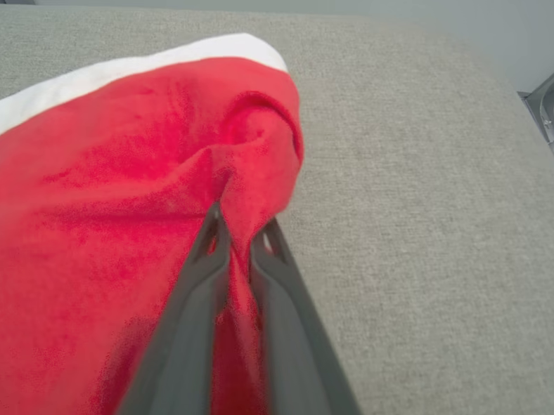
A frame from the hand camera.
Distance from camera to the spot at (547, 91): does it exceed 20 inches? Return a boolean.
true

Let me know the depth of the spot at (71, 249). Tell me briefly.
About 4.8 inches.

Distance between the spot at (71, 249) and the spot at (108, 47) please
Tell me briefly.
Estimated: 5.9 inches.

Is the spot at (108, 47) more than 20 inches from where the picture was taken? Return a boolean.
false

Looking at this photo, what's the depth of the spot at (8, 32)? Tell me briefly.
About 7.9 inches.

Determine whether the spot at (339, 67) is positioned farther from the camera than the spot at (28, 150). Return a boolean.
true

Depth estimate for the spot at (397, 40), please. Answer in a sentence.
Its depth is about 10.6 inches.

